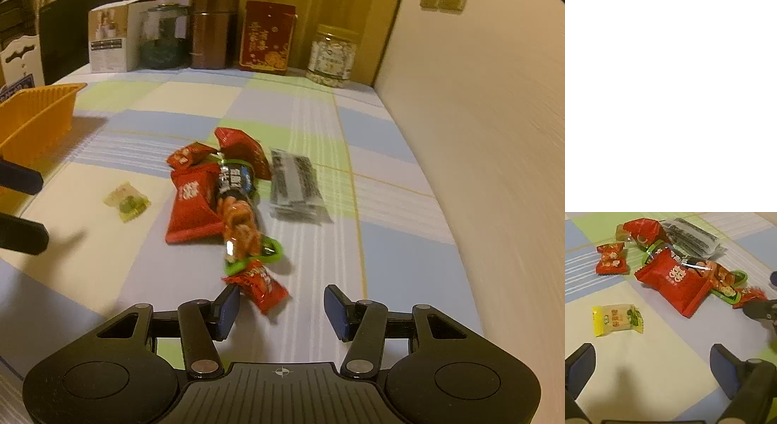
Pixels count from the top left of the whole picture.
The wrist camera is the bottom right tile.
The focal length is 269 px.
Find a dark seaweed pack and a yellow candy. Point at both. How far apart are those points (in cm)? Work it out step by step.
Dark seaweed pack: pixel (691, 238), depth ~ 32.3 cm
Yellow candy: pixel (618, 320), depth ~ 23.5 cm
Offset in the image plane ~ 11.8 cm
Depth offset = 32.3 - 23.5 = 8.8 cm
Distance = sqrt(offset in the image plane**2 + depth offset**2) = sqrt(11.8**2 + 8.8**2) = 14.7 cm
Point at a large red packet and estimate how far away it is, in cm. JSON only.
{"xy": [679, 281], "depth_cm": 25.9}
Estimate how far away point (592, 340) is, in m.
0.227
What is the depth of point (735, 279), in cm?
28.3
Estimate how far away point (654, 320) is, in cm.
25.1
